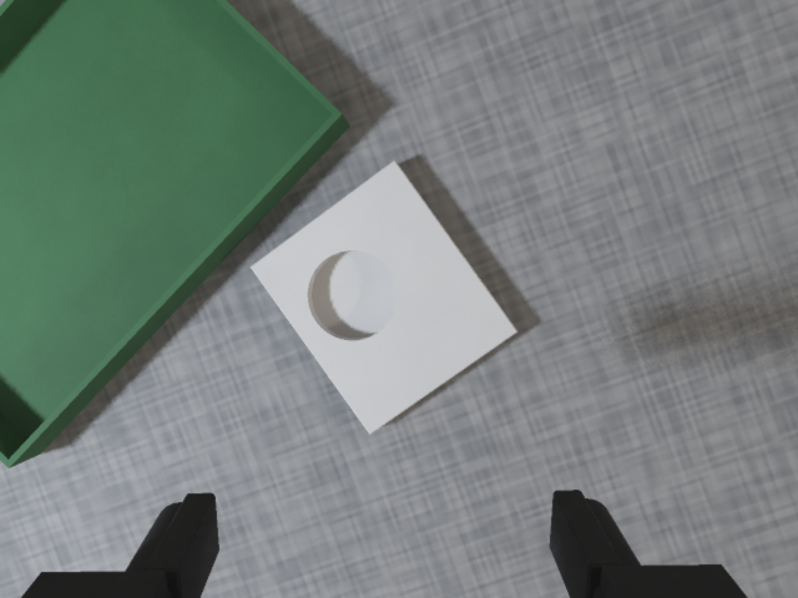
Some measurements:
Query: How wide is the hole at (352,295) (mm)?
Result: 34
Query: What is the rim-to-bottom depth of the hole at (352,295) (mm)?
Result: 8
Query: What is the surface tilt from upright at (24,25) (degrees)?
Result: 0
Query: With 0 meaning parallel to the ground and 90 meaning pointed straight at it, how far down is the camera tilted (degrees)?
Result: 85
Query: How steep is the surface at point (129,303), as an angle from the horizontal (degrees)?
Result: 0
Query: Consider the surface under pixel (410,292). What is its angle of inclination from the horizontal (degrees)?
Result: 0
